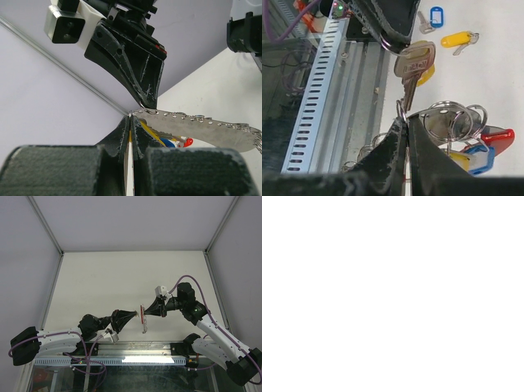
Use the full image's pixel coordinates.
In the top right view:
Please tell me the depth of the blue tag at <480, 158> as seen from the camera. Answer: approximately 173 millimeters
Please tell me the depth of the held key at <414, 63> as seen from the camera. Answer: approximately 153 millimeters
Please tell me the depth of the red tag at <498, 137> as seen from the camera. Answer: approximately 175 millimeters
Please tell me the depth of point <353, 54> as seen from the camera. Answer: approximately 486 millimeters
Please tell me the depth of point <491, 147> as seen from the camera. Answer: approximately 176 millimeters
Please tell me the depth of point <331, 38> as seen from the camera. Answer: approximately 513 millimeters
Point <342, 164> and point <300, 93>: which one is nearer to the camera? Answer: point <342, 164>
